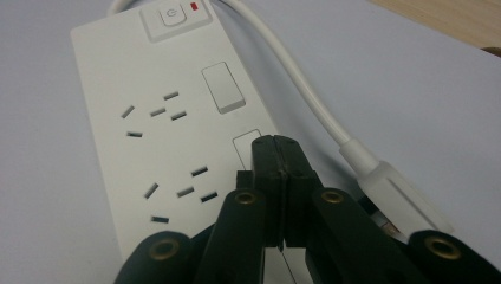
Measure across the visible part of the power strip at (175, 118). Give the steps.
Actual size ≈ 8.4 cm
Opposite edges: (96, 144), (257, 93)
Size in pixels = √((257 - 96)² + (144 - 93)²) = 169 px
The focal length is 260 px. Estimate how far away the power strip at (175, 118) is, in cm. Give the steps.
Depth = focal length × actual size / size in pixels = 260 × 8.4 / 169 = 12.9 cm
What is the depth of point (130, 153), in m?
0.12
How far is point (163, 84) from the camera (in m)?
0.14
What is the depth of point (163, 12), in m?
0.15
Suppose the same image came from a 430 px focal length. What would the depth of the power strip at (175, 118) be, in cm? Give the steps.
Depth = focal length × actual size / size in pixels = 430 × 8.4 / 169 = 21.4 cm
